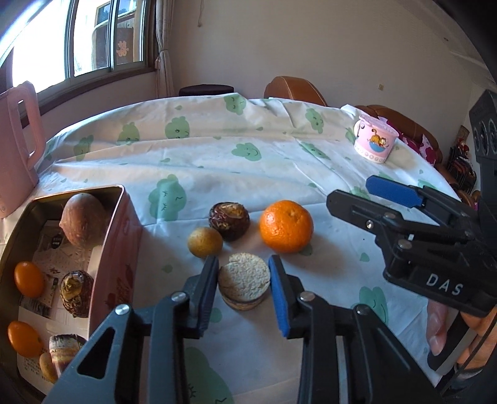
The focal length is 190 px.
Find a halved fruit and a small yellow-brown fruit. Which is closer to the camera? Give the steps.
Halved fruit: at (244, 284), depth ≈ 10.6 cm
Small yellow-brown fruit: at (205, 241), depth ≈ 13.7 cm
Comparison: 10.6 < 13.7
Closer to the camera: halved fruit
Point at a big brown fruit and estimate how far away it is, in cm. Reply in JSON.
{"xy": [82, 224], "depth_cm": 11.0}
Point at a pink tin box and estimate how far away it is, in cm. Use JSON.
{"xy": [127, 224], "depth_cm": 13.0}
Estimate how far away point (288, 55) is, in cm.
164.1
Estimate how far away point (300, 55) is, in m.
1.627
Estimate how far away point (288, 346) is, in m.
0.103
